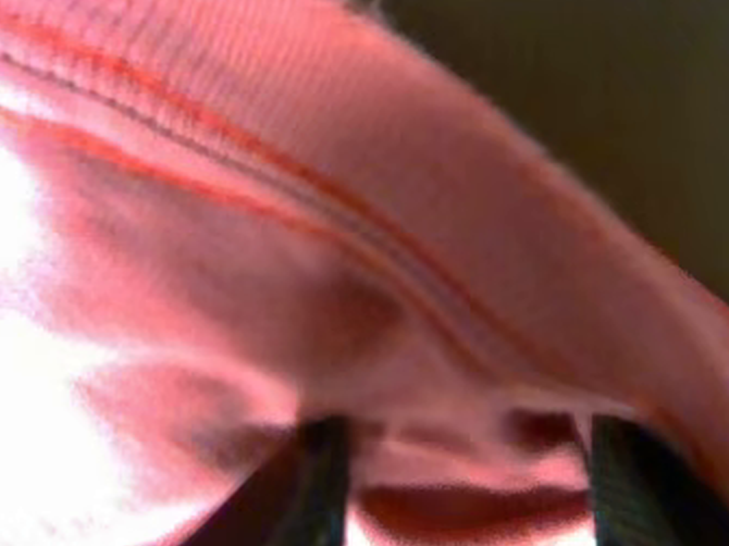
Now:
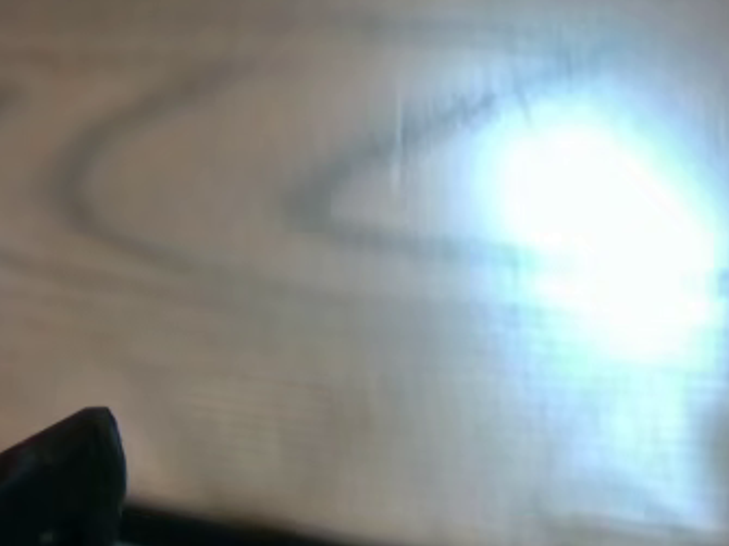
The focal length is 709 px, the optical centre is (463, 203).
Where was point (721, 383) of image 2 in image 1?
out of view
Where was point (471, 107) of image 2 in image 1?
out of view
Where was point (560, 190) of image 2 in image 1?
out of view
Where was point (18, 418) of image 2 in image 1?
out of view
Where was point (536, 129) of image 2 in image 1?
out of view
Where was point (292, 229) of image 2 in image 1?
out of view
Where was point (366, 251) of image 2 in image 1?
out of view
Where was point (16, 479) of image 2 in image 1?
on the gripper
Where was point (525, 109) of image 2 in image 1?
out of view
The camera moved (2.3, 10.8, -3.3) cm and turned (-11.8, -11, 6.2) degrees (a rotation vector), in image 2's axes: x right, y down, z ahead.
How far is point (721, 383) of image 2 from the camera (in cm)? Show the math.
In image 1: out of view, so can't triangulate
Depth by eye ~ 19.6 cm
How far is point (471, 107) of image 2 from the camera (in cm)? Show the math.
In image 1: out of view, so can't triangulate
Depth by eye ~ 18.2 cm
